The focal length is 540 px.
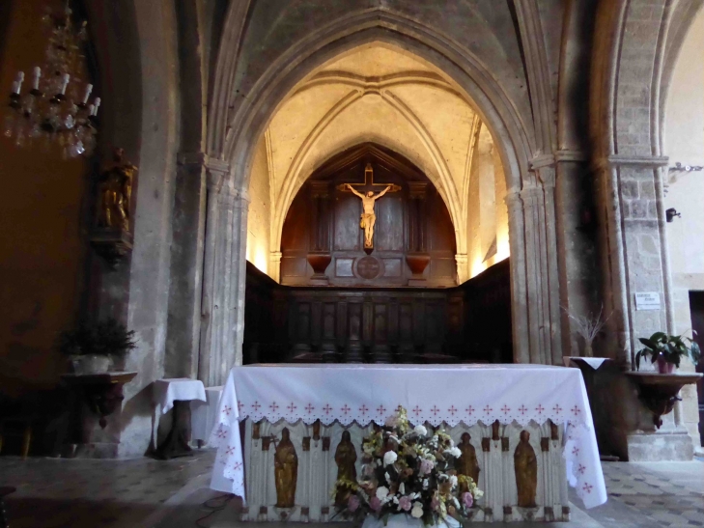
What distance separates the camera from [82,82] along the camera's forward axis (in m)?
7.19

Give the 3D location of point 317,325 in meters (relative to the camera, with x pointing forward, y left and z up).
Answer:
(14.08, 0.91, -1.61)

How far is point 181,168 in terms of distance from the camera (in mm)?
8143

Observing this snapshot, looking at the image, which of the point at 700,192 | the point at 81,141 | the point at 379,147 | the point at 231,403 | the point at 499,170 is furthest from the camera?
the point at 379,147

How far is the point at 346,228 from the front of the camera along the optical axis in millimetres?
15563

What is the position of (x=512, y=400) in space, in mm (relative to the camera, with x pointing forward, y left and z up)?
(3886, -1153, -979)

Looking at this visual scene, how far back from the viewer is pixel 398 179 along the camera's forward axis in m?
15.9

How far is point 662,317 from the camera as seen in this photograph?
7.04 m

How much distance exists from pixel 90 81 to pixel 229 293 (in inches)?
140

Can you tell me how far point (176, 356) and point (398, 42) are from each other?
652 centimetres

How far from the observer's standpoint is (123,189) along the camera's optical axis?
673 centimetres

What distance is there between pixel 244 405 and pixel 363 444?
940mm

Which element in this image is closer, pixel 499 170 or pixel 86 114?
pixel 86 114

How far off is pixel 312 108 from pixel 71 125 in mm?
9279

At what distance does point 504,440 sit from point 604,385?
409 centimetres

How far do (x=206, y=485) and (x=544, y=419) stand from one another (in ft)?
10.4

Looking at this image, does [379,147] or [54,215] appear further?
[379,147]

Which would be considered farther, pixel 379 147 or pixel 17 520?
pixel 379 147

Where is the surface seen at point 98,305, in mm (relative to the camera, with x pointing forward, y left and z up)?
(6765, 3165, -519)

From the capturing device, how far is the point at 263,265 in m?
14.0

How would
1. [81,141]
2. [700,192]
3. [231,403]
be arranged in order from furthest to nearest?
[700,192] > [81,141] > [231,403]

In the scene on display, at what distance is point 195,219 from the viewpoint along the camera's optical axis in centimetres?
794

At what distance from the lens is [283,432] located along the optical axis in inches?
157
